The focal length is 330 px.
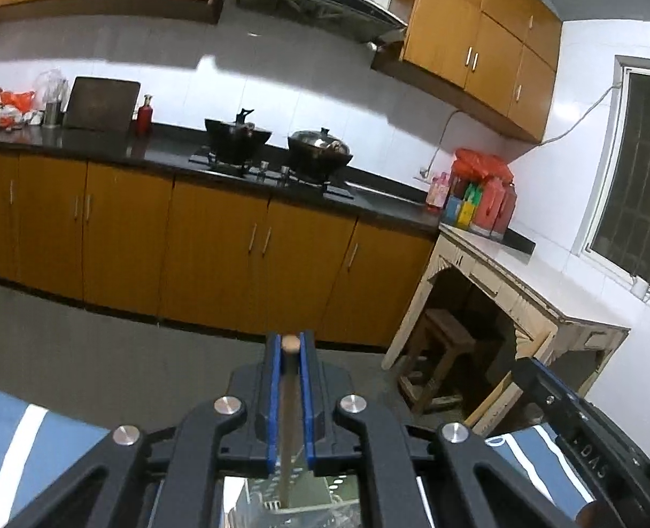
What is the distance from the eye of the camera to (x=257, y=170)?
1.360 m

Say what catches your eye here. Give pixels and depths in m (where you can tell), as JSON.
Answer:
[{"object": "perforated metal utensil holder", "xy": [291, 526], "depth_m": 0.205}, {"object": "wooden stick", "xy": [289, 425]}]

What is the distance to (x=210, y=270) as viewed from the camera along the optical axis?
1328 millimetres

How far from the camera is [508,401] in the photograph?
2.935 feet

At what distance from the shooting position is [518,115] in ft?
5.187

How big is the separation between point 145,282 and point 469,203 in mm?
1866

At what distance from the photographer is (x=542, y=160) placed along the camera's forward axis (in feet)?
5.578

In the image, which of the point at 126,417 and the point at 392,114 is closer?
the point at 126,417

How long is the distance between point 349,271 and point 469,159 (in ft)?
3.804

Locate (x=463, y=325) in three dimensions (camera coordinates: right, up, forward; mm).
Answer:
(637, -276, 1388)

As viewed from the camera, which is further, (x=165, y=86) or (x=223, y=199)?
(x=165, y=86)

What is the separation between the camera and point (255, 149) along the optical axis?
54.73 inches

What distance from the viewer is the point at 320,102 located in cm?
166.4

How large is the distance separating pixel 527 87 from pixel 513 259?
116.1 centimetres

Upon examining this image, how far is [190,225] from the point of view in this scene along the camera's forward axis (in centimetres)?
122.0

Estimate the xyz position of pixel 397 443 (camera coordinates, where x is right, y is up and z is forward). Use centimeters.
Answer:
(1.7, -3.9, 6.3)

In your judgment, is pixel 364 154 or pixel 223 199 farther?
pixel 364 154

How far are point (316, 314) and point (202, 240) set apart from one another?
0.636 m
